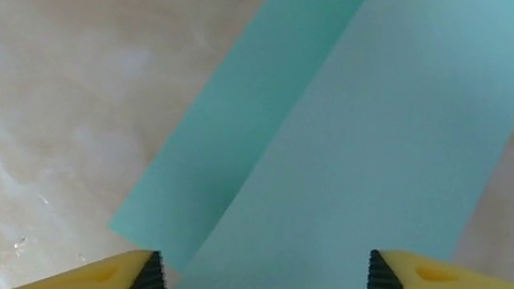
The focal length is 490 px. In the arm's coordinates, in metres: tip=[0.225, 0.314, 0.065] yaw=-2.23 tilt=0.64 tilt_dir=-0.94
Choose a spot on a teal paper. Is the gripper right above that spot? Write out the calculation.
Teal paper: pixel (173, 207)
Going straight down, the gripper lands at: (226, 234)
Gap right in the image ≈ -0.016 m
Gap up in the image ≈ 0.008 m
Image right, in the arm's axes = (cos(yaw), sin(yaw)) = (cos(-2.23), sin(-2.23)) = (-0.612, -0.790)
Image up, in the arm's axes = (-sin(yaw), cos(yaw)) = (0.790, -0.612)
Move = gap right · image right + gap up · image up = -0.016 · (-0.612, -0.790) + 0.008 · (0.790, -0.612) = (0.016, 0.008) m
Goal = tip + move = (0.225, 0.314) + (0.016, 0.008) = (0.241, 0.322) m
Length of the move = √(0.016² + 0.008²) = 0.018 m
Lined up (within 0.02 m)? 0.018 < 0.02, so yes
